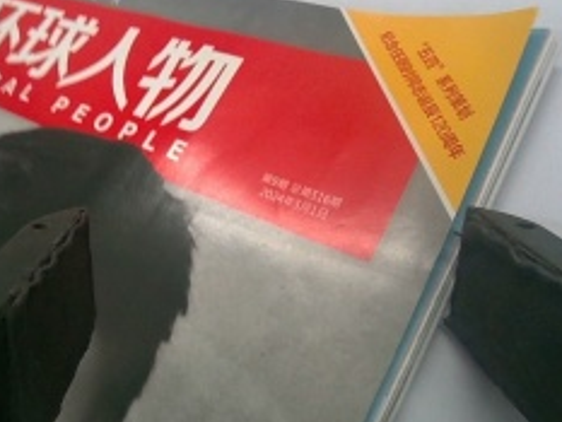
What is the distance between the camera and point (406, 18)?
14.5 centimeters

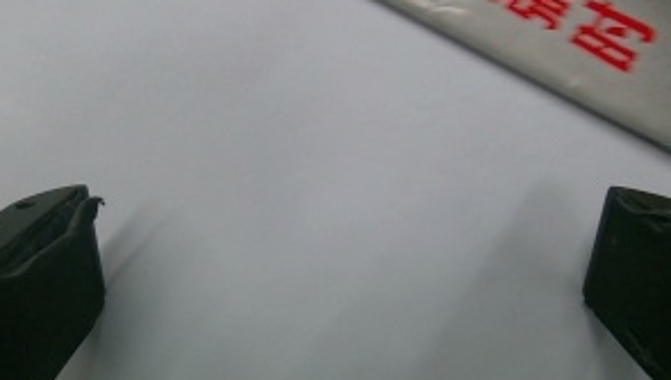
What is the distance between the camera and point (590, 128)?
11.4 centimeters

